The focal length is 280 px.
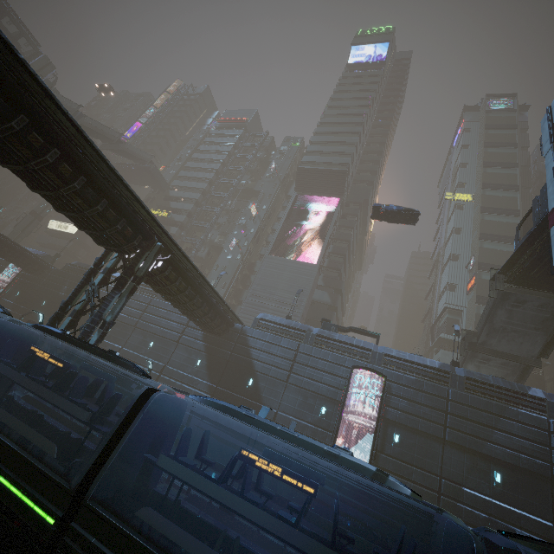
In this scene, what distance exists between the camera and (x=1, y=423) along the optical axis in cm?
890

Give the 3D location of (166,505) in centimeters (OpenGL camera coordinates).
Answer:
(-329, -681, -827)

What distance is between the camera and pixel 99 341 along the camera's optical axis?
15.0 meters

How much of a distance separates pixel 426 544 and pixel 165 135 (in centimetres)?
8980

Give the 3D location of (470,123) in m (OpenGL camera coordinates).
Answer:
(44.57, 35.40, -63.81)

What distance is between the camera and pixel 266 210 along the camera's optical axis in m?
53.3

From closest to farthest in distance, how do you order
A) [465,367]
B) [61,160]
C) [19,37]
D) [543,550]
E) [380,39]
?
[543,550] < [61,160] < [465,367] < [19,37] < [380,39]

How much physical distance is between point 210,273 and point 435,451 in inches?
1530

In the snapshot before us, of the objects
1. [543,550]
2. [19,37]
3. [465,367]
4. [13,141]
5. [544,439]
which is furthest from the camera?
[19,37]

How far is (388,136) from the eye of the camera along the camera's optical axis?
60.8 metres

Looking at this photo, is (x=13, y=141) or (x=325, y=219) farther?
(x=325, y=219)

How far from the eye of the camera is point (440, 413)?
20.3m

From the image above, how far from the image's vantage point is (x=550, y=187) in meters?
14.9

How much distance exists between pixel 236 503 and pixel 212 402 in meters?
2.59

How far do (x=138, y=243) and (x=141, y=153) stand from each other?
156ft

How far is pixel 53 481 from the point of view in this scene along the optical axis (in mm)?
6793

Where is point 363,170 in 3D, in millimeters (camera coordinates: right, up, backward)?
(17374, 21390, -55875)

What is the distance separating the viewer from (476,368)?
2711cm

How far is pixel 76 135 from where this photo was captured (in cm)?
1132

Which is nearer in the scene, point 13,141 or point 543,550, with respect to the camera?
point 543,550

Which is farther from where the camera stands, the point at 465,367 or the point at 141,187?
the point at 141,187

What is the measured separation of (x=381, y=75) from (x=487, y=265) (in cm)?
4793

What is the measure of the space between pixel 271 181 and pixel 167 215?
72.0 ft
